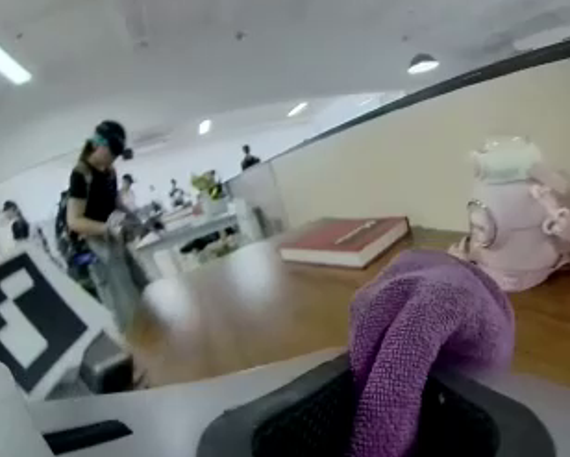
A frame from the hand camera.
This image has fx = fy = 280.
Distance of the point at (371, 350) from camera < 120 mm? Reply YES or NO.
YES.
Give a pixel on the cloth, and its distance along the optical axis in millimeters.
(419, 352), 72 mm
